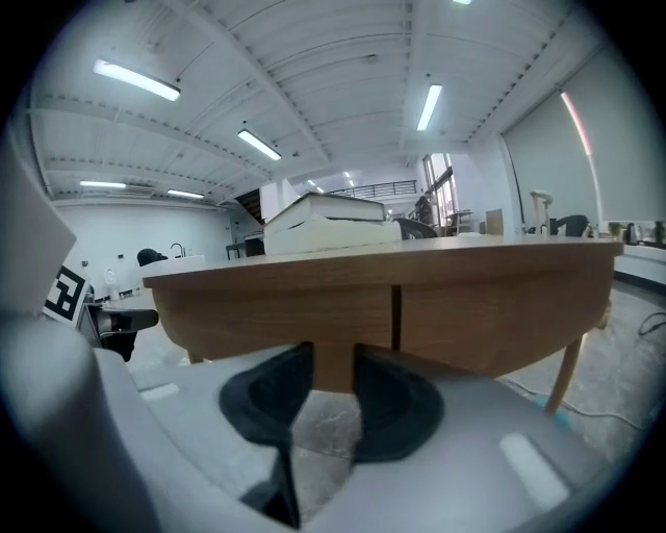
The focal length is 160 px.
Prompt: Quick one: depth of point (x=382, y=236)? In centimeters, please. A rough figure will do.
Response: About 29 cm

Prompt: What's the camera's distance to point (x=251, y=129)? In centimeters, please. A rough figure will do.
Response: About 228 cm

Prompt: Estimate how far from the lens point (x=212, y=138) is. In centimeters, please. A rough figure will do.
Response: About 216 cm

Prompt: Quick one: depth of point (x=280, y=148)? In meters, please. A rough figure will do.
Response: About 3.14 m

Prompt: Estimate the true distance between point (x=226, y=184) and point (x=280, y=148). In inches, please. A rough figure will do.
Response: About 100 in

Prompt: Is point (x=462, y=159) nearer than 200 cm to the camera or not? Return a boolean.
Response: False

